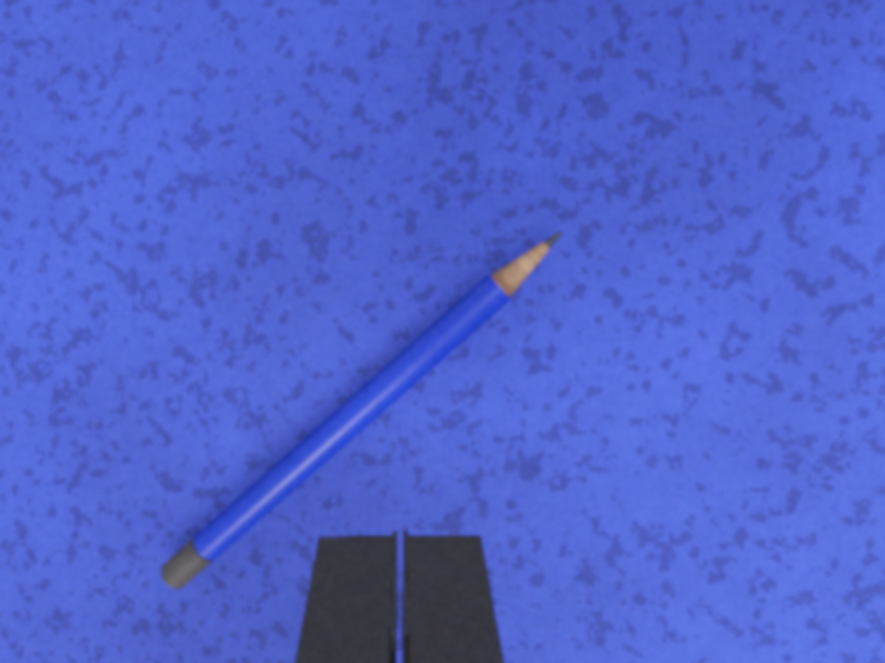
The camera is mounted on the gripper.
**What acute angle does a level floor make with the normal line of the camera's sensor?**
~83 degrees.

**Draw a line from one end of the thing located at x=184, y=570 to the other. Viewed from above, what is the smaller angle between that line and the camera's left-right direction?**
~42 degrees.

